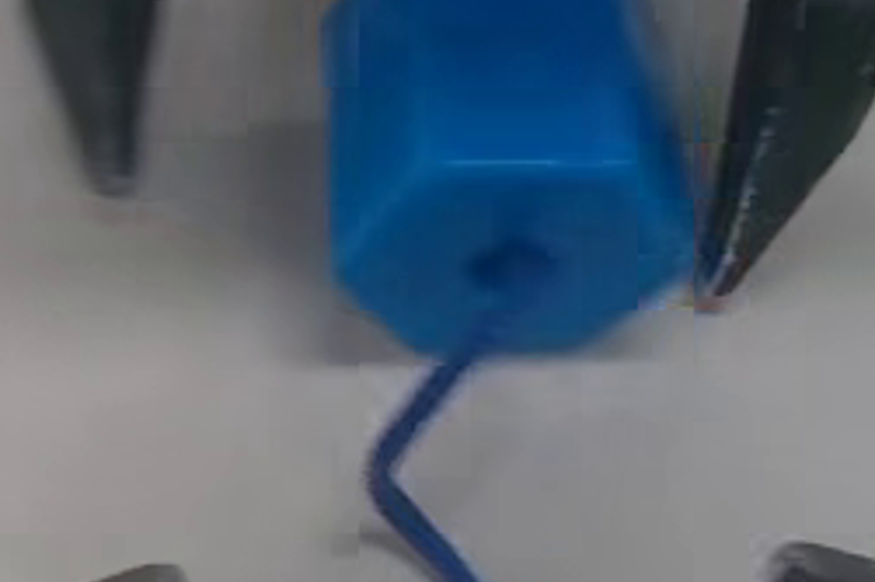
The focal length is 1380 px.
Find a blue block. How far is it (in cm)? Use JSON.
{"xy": [503, 127], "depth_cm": 10.7}
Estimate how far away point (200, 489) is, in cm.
12.3
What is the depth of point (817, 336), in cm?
12.8
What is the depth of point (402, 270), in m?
0.116
